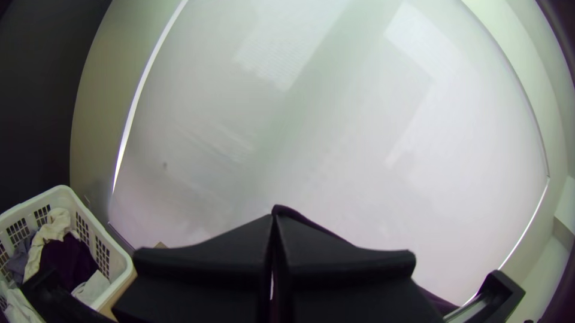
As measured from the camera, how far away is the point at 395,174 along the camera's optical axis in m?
0.492

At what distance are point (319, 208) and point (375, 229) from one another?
190mm

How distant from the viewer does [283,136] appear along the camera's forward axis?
20.88 inches

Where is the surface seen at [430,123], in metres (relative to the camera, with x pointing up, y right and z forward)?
(0.115, 0.434, 0.438)

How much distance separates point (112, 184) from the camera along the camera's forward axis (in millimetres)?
727

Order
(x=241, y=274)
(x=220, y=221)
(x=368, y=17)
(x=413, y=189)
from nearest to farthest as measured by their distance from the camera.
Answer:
(x=241, y=274)
(x=368, y=17)
(x=413, y=189)
(x=220, y=221)

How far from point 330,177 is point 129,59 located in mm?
820

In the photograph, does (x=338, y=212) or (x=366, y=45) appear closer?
(x=366, y=45)

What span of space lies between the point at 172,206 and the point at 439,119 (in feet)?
2.949

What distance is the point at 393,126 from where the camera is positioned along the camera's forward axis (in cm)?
46.7

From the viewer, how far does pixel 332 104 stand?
0.488 metres

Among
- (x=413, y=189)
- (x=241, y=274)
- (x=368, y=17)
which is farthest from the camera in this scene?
(x=413, y=189)

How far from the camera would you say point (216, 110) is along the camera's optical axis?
0.551 m

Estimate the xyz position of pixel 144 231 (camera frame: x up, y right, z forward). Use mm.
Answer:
(-287, -555, 732)

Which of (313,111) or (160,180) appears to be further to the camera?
(160,180)

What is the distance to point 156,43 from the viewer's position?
53.2cm

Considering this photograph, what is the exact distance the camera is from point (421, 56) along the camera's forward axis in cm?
40.0

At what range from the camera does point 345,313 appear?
3.2cm

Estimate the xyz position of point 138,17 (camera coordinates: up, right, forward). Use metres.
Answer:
(0.579, -0.528, 0.519)

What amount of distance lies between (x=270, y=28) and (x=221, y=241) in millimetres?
569

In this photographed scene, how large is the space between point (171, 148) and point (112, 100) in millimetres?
387

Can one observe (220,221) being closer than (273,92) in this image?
No

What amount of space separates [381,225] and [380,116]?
1.020 feet
